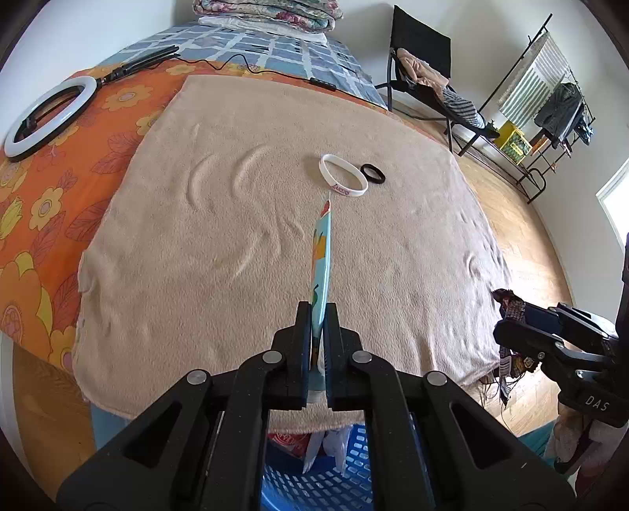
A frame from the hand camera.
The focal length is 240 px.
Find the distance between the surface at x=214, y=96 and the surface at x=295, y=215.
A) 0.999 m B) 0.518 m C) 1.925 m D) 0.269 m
D) 0.269 m
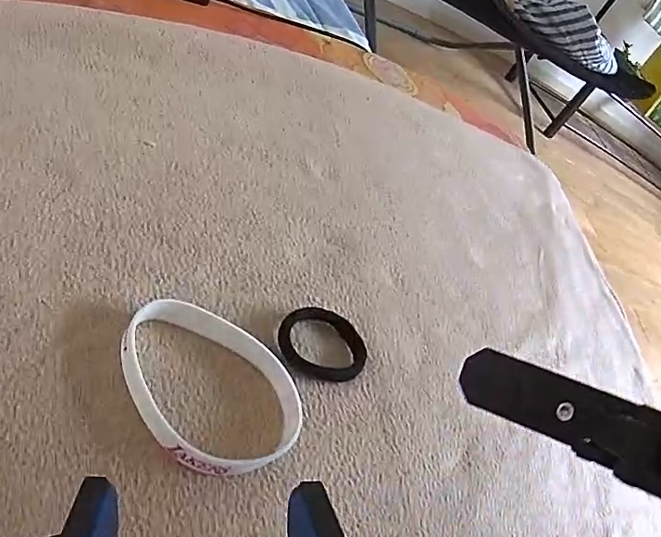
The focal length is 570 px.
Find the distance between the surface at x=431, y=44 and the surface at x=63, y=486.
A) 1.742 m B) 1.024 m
A) 1.742 m
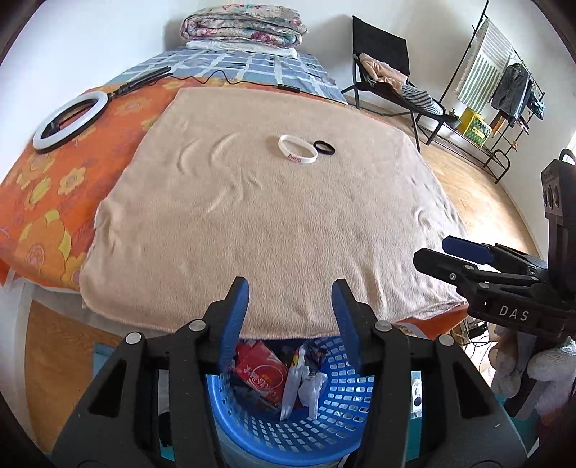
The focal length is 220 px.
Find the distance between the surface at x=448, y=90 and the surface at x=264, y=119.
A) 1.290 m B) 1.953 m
B) 1.953 m
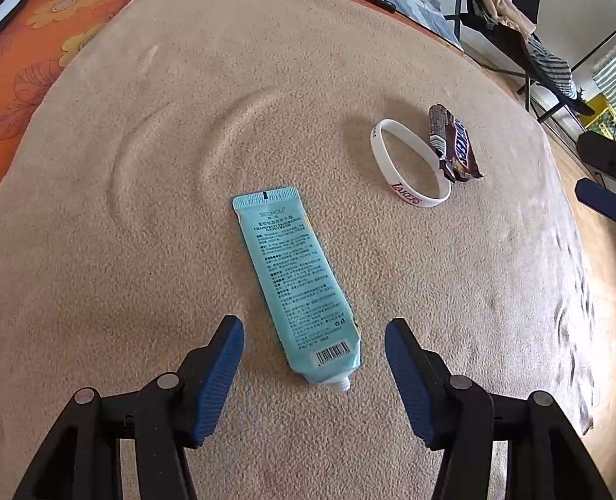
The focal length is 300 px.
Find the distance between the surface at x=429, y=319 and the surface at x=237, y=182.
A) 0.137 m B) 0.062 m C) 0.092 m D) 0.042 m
A) 0.137 m
